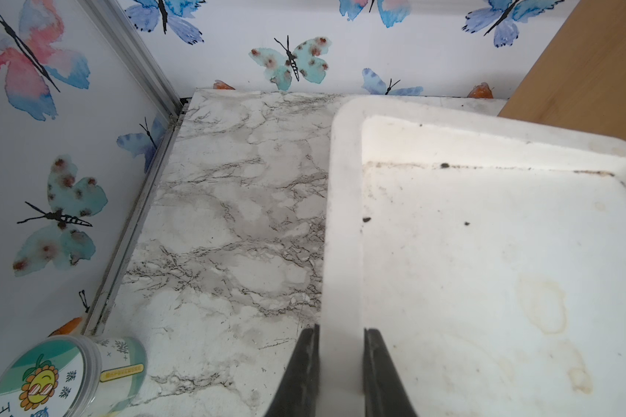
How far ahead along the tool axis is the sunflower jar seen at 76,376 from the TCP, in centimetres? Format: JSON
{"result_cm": 7.5}
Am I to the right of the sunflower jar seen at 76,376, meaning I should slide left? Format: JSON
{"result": true}
